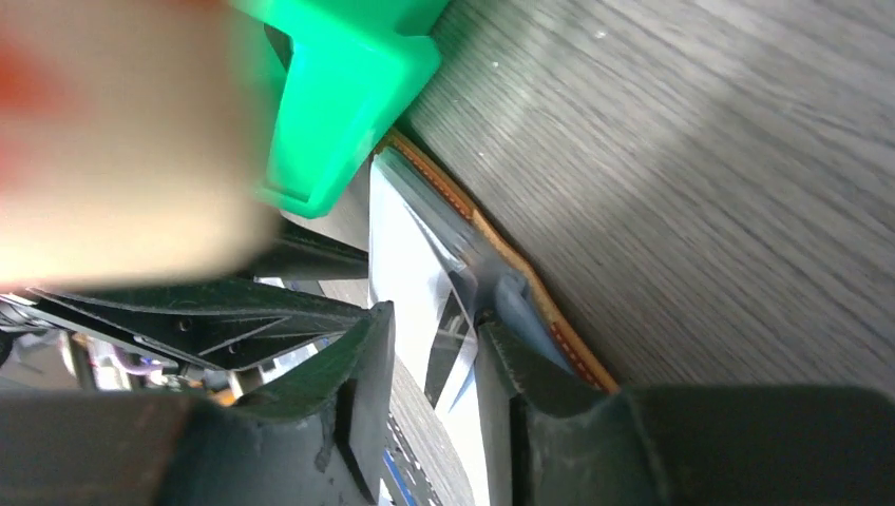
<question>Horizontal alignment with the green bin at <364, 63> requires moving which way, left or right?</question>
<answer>left</answer>
